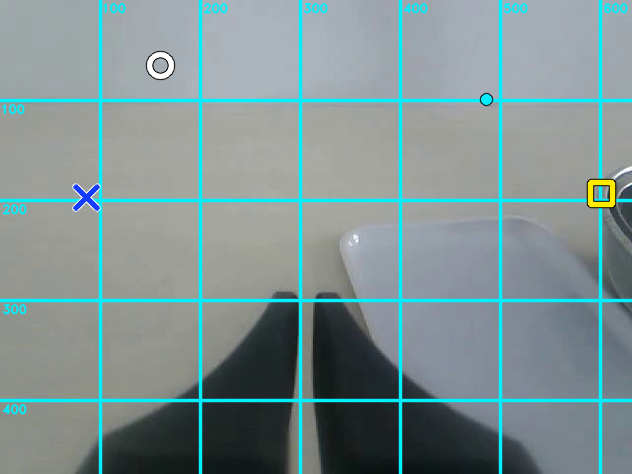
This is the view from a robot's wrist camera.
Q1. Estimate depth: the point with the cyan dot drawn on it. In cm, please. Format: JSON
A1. {"answer_cm": 69.8}

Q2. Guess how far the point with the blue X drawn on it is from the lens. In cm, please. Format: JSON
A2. {"answer_cm": 45.9}

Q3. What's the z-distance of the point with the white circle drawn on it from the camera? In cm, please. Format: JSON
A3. {"answer_cm": 61.2}

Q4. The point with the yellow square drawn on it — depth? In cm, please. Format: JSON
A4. {"answer_cm": 37.7}

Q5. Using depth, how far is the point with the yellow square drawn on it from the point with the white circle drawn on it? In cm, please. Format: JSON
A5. {"answer_cm": 50.4}

